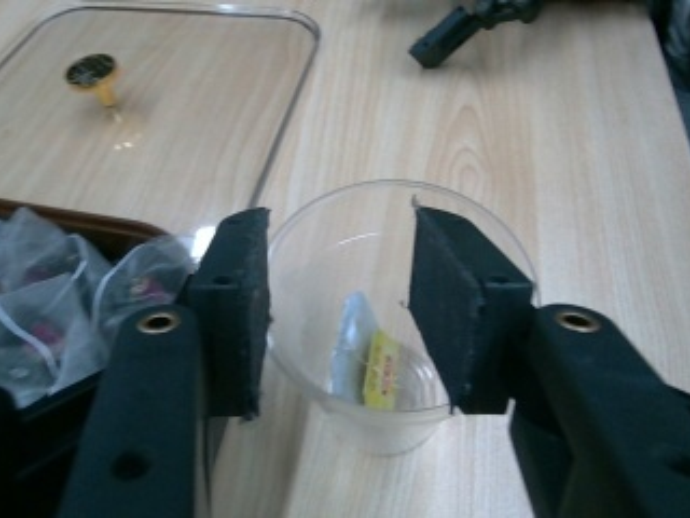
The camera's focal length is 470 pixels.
Query: Range to the point at [589, 113], in millimeters?
Result: approx. 290 mm
Query: Give me the depth of the point at [85, 33]. Give it in millimeters.
Result: approx. 365 mm
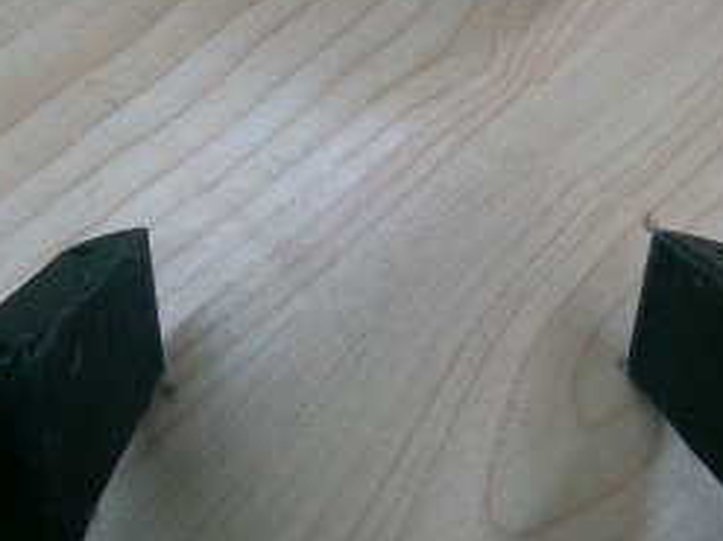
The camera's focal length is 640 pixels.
Query: Range to the point at [86, 156], in millimeters?
Result: approx. 119 mm
Query: Give me the depth of the point at [613, 396]. Give it in millimeters.
Result: approx. 101 mm
